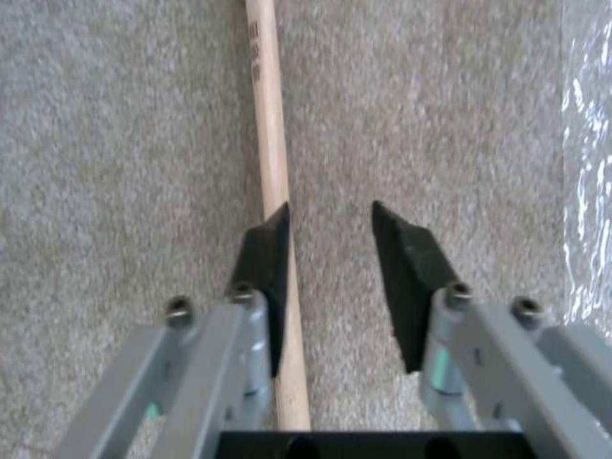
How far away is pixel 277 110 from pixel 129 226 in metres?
0.085

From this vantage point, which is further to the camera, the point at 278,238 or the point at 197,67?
the point at 197,67

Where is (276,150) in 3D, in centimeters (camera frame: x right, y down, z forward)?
(-1.4, -2.7, 14.3)

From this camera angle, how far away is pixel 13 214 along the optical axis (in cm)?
15.0

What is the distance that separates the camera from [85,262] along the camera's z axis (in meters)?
0.153

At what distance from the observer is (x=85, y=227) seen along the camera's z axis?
0.152 m

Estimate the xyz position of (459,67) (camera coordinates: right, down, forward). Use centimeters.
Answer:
(7.8, -6.2, 15.7)

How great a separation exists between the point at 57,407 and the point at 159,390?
130 millimetres

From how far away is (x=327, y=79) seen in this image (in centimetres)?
15.4

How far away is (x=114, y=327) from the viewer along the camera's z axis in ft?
0.510

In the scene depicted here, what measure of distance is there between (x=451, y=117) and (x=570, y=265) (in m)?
0.089

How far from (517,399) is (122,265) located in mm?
163

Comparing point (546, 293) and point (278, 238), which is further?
point (546, 293)

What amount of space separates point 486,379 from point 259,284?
5.7cm

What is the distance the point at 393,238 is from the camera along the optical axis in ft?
0.354

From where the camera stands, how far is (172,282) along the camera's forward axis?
0.156m

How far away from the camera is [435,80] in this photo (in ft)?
0.514

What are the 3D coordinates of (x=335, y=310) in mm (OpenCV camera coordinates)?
(15, 31, 161)

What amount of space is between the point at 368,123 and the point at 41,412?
0.648ft

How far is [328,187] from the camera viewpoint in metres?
0.157
